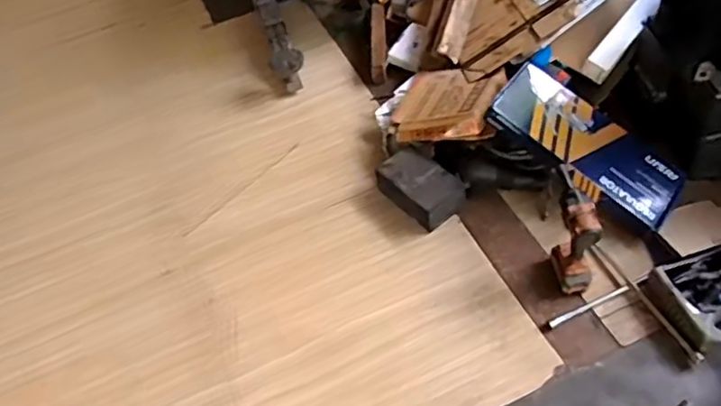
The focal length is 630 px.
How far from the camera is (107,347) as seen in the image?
5.281 feet

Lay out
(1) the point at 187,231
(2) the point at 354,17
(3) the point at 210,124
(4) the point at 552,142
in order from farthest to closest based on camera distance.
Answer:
(2) the point at 354,17 > (3) the point at 210,124 > (1) the point at 187,231 > (4) the point at 552,142

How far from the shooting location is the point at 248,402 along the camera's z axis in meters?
1.55

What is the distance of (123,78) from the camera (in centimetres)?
251.8

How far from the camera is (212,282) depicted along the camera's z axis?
1799 millimetres

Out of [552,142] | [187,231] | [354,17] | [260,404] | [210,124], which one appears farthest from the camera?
[354,17]

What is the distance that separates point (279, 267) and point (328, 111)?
626 millimetres

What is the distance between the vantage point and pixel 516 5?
2.02m

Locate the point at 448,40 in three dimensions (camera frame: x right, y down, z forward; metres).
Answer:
(0.291, -0.539, 2.070)

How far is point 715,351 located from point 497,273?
21.26 inches

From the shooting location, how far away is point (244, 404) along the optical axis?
5.073 feet

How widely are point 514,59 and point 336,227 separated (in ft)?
2.45

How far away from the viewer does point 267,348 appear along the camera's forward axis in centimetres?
161.5

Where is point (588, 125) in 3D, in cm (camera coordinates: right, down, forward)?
(64.9, -22.0, 178.4)

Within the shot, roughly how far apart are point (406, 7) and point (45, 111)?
1.55 m

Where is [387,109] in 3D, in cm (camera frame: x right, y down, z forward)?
(8.9, -30.4, 203.5)

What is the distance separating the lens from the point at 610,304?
5.284 feet

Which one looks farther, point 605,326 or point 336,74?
point 336,74

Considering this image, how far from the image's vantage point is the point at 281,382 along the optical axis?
1564 millimetres

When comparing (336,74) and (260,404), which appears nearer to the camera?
(260,404)

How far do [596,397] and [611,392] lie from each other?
0.04 metres

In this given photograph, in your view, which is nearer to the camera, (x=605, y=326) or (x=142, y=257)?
(x=605, y=326)

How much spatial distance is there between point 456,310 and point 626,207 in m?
0.54
